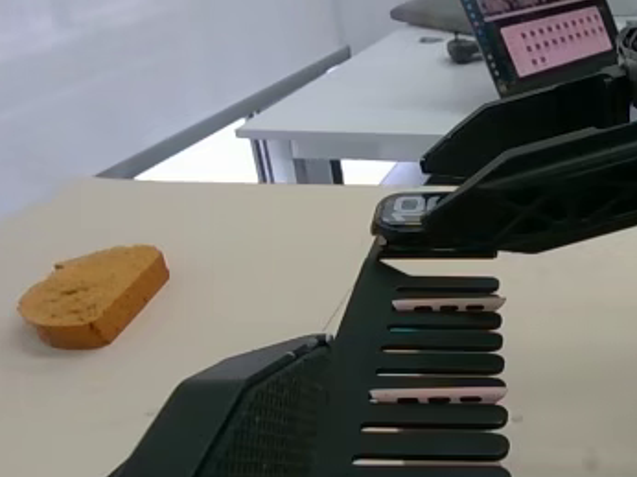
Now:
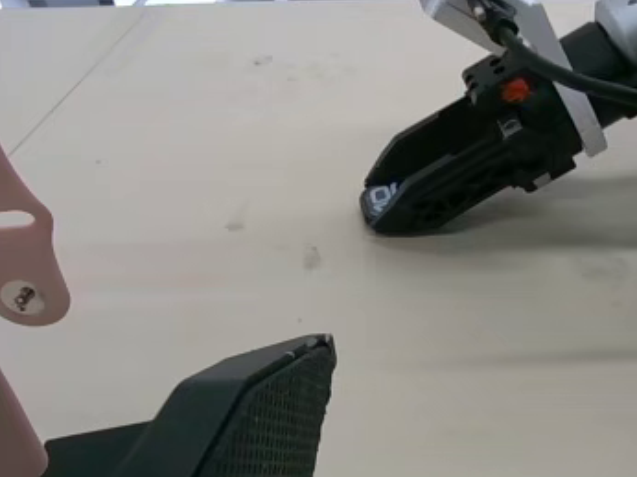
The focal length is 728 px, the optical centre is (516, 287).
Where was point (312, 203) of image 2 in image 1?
[584, 402]
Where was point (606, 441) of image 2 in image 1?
out of view
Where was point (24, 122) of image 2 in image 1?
[332, 299]
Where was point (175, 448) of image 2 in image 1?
on the gripper
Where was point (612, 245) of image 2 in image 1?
out of view
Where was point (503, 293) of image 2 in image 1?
out of view
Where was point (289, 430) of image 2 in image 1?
on the gripper
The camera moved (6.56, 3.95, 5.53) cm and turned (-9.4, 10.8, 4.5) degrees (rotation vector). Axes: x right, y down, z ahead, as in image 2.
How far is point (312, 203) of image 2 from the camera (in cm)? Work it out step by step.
In image 1: (584, 402)
Lens distortion: small
Corrected for the turn = (584, 402) rotated by (9.4, -10.8, -4.5) degrees = (450, 281)
Shift in x = 450 - 312 = 138 px
Pixels from centre = 450 - 516 = -66 px
Depth = (focal length · move right - pixels from centre · move ahead) / shift = (728 · 6.56 - (-66) · 5.53) / 138 = (4775.68 - (-364.98)) / 138 = 5140.66 / 138 = 37.3 cm
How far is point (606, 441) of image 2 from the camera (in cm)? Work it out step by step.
In image 1: out of view, so can't triangulate
Depth ≈ 25.0 cm
